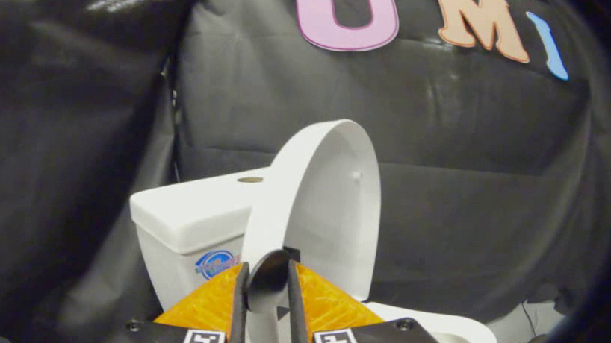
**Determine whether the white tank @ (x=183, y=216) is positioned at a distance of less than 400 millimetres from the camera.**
yes

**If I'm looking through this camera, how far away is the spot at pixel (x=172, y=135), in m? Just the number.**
0.605

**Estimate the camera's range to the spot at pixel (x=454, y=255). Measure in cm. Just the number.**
60.1

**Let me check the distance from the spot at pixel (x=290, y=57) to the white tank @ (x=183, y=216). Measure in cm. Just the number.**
55.9

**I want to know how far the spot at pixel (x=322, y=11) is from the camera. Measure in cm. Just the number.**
52.6

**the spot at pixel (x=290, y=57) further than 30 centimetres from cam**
yes

